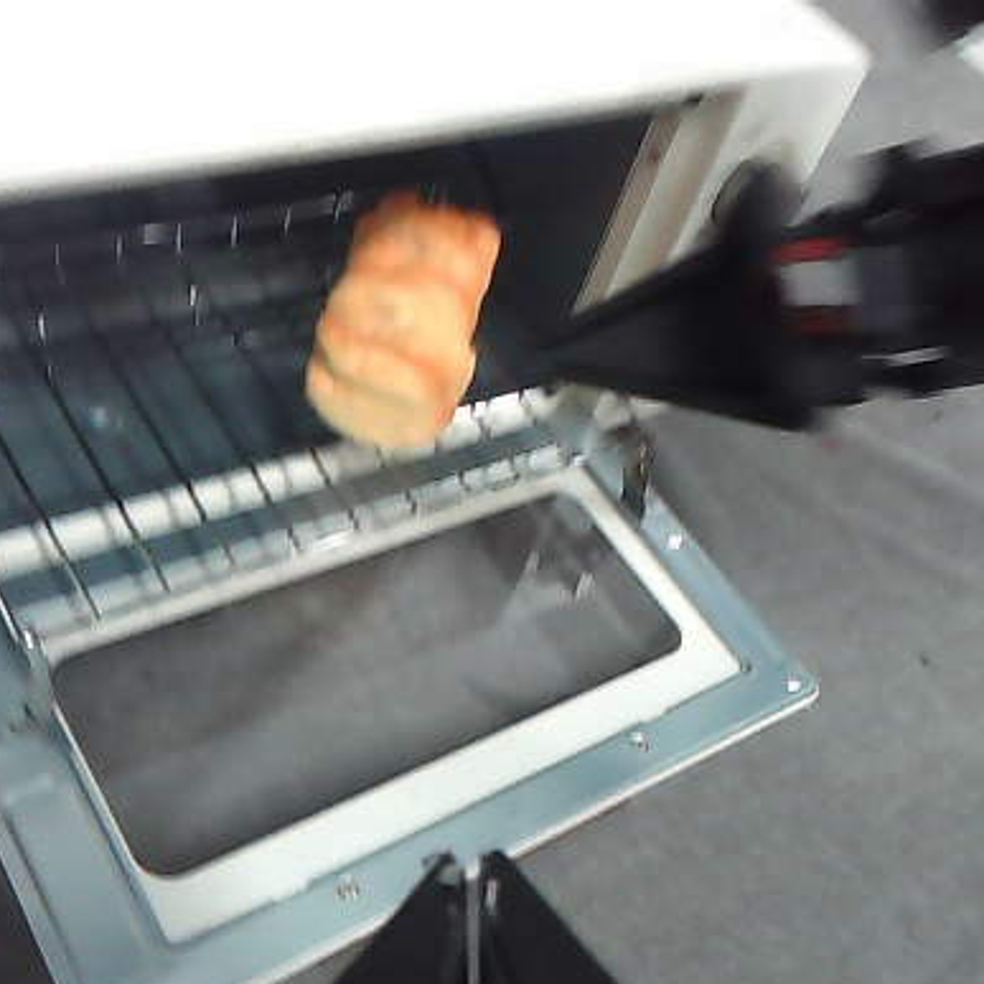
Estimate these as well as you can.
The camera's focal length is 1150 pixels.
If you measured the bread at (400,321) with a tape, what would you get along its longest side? 8.6 centimetres
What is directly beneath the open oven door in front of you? A grey surface is beneath the open oven door.
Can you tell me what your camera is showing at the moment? A white toaster oven stands with its door folded down, a golden-brown piece of bread is at its opening, and a black gripper reaches in from the right.
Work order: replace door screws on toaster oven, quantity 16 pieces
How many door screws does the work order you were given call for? The work order calls for 16 pieces.
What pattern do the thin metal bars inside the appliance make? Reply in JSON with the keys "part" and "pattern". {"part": "rack", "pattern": "parallel bars"}
